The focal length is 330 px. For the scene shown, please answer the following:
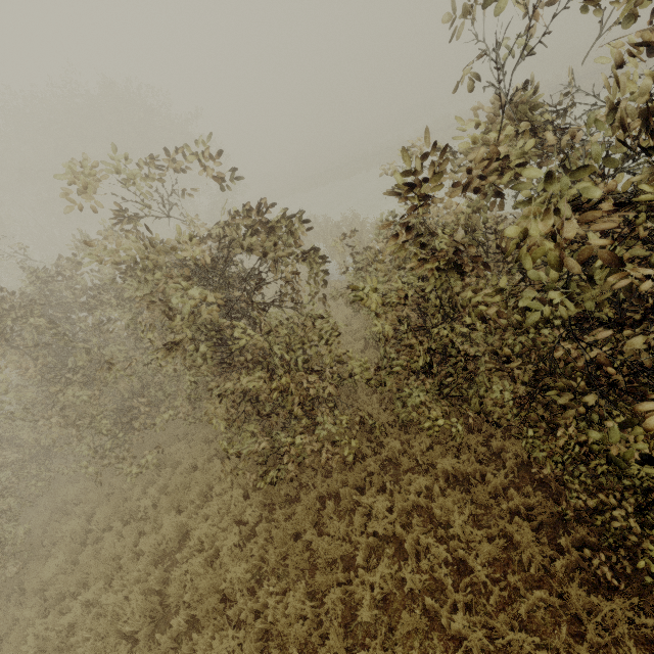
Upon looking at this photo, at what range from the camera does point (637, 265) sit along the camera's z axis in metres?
2.72

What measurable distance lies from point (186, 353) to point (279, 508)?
14.8 ft

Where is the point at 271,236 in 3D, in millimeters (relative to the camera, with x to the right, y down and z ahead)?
(-921, -1496, 5410)

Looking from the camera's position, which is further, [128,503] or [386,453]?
[128,503]

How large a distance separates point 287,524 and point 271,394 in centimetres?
316

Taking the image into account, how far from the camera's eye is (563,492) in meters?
5.59

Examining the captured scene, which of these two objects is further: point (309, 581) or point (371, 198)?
point (371, 198)

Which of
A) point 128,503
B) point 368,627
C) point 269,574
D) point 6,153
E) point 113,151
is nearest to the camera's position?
point 113,151

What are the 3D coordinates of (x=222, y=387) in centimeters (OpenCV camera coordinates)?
(-182, 106, 569)

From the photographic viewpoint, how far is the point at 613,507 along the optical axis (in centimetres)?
390

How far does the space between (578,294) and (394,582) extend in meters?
5.52

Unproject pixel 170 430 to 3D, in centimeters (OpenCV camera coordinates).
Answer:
(-522, 345, 1089)

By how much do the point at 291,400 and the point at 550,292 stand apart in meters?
4.29

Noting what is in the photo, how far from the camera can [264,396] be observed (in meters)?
5.95

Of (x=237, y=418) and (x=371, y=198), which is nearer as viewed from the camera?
(x=237, y=418)

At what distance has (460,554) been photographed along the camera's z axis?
5539 millimetres

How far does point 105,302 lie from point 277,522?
656cm

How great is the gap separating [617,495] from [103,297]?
1021 centimetres

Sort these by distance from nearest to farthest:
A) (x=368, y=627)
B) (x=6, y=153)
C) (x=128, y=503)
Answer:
(x=368, y=627) → (x=128, y=503) → (x=6, y=153)

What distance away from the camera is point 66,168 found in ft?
13.6

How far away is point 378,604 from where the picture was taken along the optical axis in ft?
18.2

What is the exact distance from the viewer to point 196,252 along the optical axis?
159 inches
